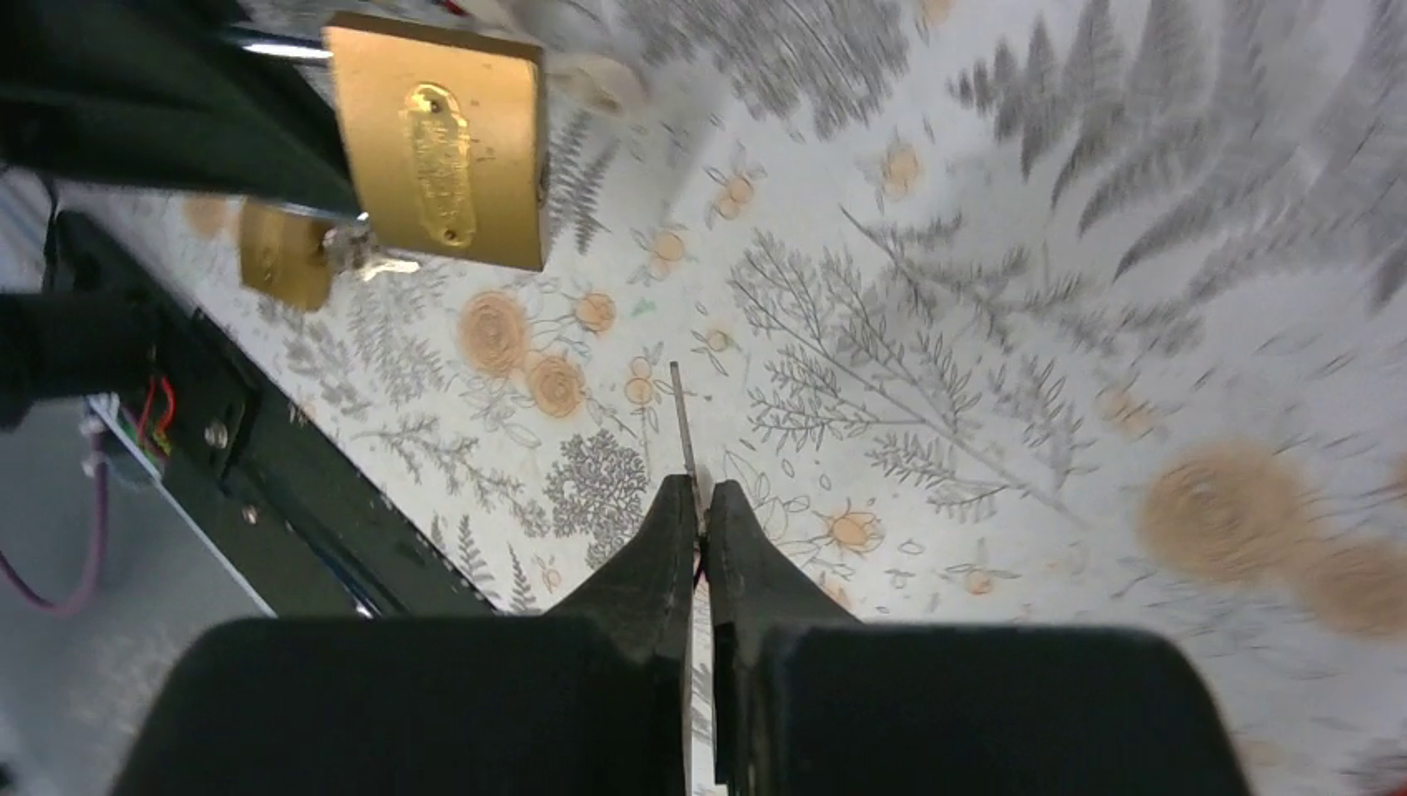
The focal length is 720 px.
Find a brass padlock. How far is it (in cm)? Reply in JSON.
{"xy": [442, 103], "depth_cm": 17.9}
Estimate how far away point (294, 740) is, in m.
0.030
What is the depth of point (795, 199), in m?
0.265
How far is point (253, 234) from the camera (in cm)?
36.4
